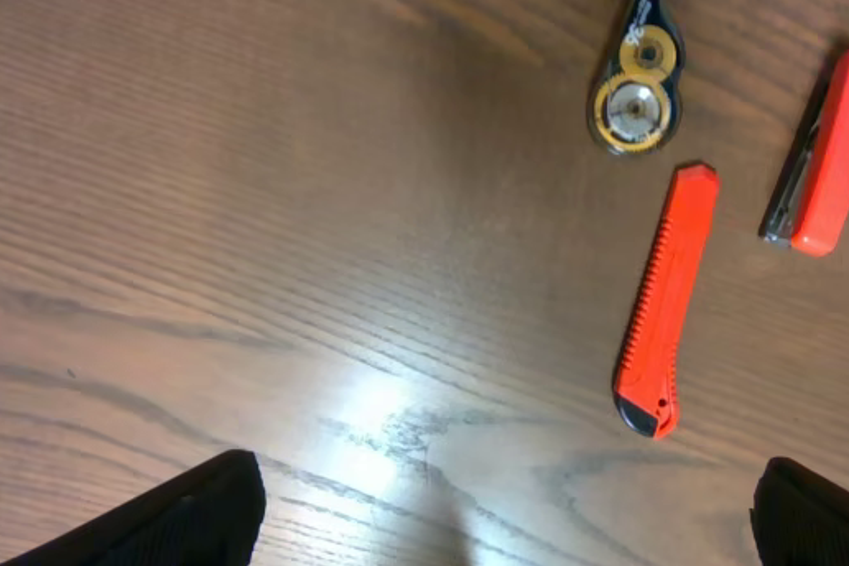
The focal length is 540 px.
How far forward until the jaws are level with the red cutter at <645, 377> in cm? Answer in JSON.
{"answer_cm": 16.7}
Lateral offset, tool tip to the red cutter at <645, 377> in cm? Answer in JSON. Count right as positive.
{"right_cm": 7.6}
